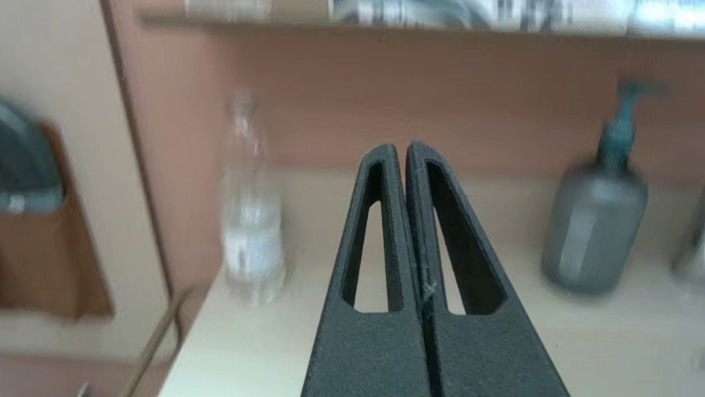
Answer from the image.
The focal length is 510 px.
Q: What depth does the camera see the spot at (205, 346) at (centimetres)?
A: Approx. 52.8 centimetres
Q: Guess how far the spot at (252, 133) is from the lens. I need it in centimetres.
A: Approx. 49.7 centimetres
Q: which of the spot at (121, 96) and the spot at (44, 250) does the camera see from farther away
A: The spot at (44, 250)
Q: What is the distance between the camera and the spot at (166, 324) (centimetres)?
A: Approx. 59.3 centimetres
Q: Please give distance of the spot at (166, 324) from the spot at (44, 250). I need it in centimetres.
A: Approx. 20.2 centimetres
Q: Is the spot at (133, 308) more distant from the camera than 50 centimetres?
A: Yes
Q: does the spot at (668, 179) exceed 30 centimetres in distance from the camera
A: Yes
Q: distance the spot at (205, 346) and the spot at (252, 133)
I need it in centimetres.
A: Approx. 22.3 centimetres
